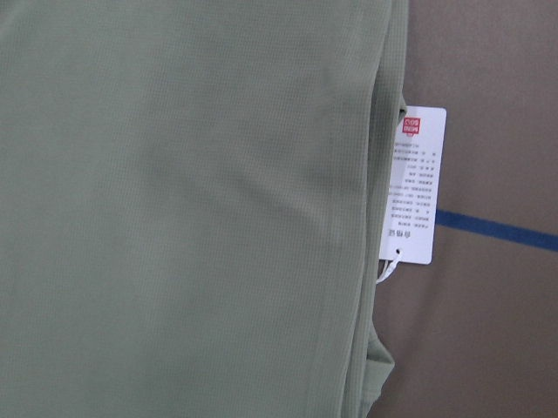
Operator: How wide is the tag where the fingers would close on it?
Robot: Roughly 30 mm
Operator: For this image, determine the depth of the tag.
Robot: Roughly 257 mm
